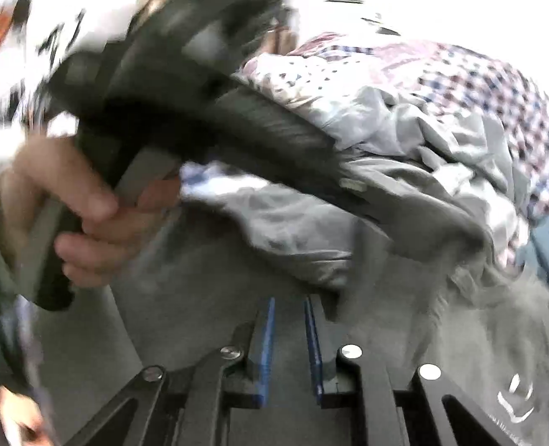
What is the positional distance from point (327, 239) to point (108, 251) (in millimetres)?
136

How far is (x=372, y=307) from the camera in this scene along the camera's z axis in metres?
0.15

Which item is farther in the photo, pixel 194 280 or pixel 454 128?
pixel 454 128

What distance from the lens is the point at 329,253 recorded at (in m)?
0.17

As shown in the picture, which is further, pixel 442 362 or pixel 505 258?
pixel 505 258

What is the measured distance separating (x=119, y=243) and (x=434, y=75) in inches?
31.31

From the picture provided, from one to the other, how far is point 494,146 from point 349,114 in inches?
13.00

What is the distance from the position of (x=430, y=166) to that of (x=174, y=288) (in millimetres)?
407

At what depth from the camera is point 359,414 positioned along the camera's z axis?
0.05m

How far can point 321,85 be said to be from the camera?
0.61m

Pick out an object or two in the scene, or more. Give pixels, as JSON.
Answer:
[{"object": "grey T-shirt", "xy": [504, 343]}]

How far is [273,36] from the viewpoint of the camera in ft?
3.95

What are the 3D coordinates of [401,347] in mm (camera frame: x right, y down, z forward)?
(74, 73, 126)

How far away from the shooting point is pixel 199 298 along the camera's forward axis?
15.8 cm

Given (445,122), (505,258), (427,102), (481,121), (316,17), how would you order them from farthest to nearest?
1. (316,17)
2. (427,102)
3. (445,122)
4. (481,121)
5. (505,258)

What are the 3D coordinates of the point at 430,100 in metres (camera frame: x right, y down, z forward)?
(0.395, -0.325, 0.524)

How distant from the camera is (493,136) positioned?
1.233ft

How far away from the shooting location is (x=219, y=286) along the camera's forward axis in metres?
0.16
